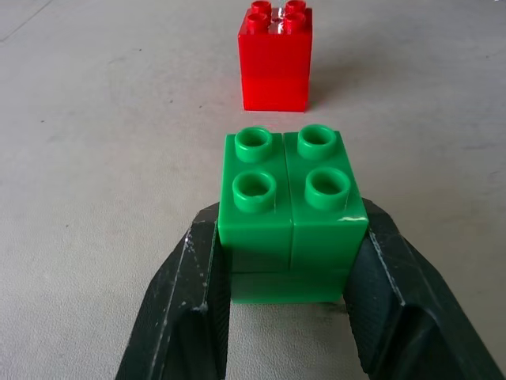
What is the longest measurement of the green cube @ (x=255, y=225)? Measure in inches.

1.5 in

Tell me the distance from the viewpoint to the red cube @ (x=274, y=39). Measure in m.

0.130 m

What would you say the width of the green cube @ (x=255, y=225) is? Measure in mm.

16 mm

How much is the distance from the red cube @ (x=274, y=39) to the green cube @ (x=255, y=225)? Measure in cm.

9.4 cm

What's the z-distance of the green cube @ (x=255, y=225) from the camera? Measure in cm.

6.9 cm

